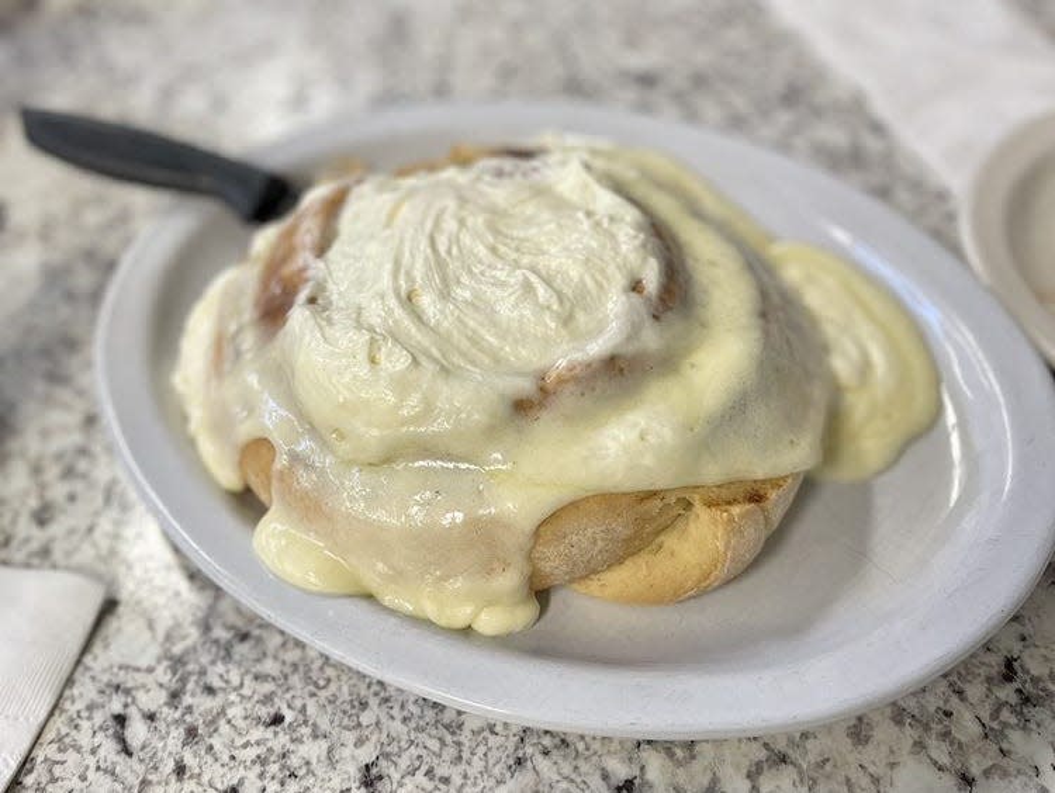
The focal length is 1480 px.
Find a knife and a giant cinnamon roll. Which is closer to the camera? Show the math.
Knife: at (159, 163), depth ≈ 49.9 cm
Giant cinnamon roll: at (535, 383), depth ≈ 38.1 cm
Depths: 38.1 < 49.9
Closer to the camera: giant cinnamon roll
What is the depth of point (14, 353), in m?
0.499
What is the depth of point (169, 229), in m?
0.491
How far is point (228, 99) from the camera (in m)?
0.635
